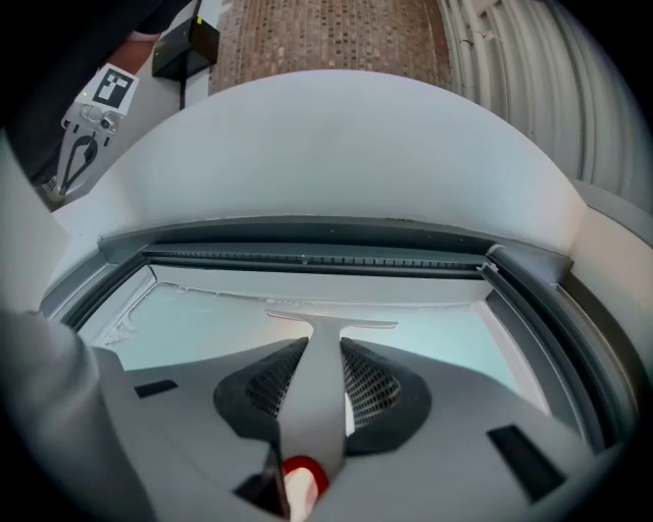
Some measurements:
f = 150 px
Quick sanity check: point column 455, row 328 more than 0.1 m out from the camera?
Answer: Yes.
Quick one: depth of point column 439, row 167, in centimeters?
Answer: Roughly 20.6 cm.
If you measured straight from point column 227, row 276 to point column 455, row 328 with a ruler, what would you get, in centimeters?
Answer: roughly 38.9 cm
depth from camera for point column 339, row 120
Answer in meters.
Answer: Point column 339, row 120 sits about 0.186 m away.
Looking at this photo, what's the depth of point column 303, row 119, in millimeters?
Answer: I'd estimate 187 mm.
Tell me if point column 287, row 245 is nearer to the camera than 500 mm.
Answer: Yes.
